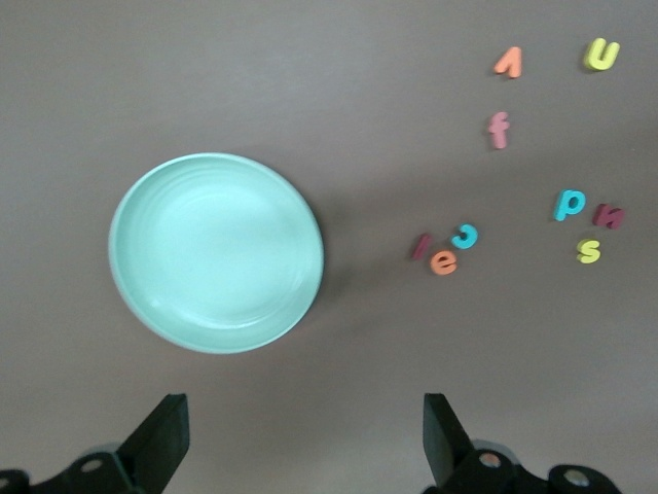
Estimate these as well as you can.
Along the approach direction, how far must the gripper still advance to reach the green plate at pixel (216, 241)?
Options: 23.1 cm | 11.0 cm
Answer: 23.1 cm
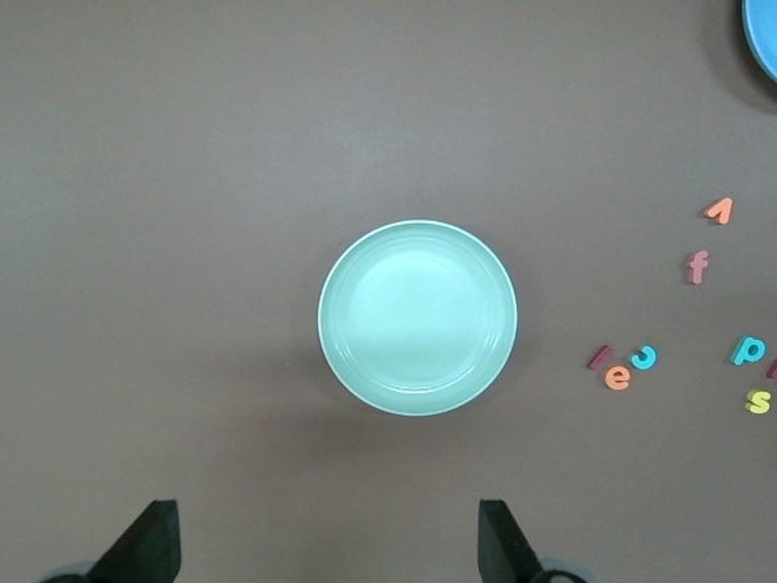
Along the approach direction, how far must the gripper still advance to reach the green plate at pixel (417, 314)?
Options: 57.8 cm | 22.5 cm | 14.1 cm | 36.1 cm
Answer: 36.1 cm
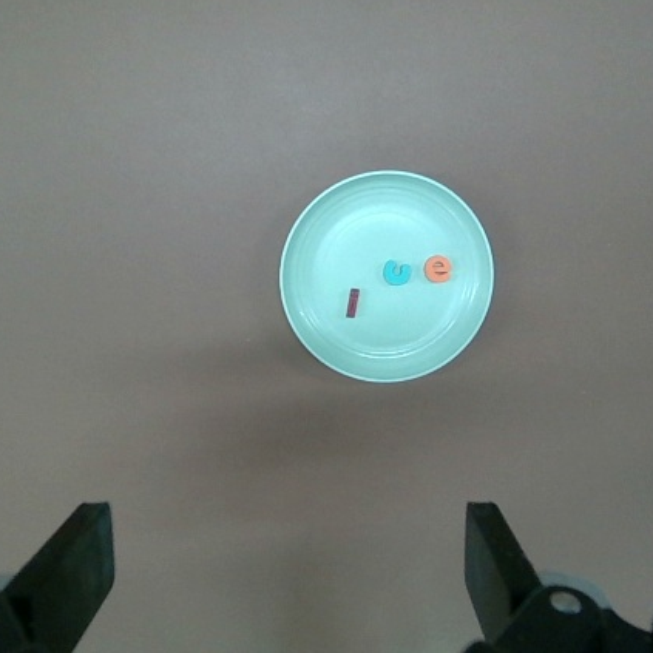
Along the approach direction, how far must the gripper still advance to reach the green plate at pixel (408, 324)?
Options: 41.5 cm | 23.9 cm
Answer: 41.5 cm
